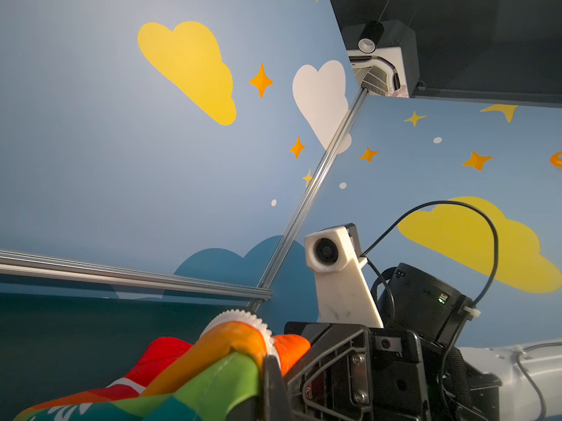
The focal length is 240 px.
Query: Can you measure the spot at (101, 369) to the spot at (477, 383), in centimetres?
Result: approximately 49.7cm
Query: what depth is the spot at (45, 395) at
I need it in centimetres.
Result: approximately 26.7cm
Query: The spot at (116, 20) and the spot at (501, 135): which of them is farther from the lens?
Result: the spot at (501, 135)
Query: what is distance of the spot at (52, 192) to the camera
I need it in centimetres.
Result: approximately 37.5cm
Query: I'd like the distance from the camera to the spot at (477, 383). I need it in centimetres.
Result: approximately 23.3cm
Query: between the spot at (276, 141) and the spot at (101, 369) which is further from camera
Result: the spot at (276, 141)
